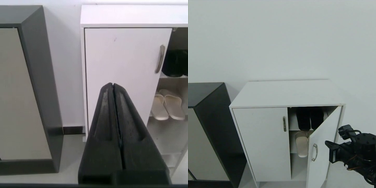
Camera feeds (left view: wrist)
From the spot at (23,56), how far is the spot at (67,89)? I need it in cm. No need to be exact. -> ~43cm
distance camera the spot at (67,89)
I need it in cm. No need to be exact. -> ~92cm
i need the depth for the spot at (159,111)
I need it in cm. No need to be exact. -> ~77cm
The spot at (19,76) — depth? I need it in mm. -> ~540mm
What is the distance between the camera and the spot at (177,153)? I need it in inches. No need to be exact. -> ~33in
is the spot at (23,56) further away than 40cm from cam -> yes
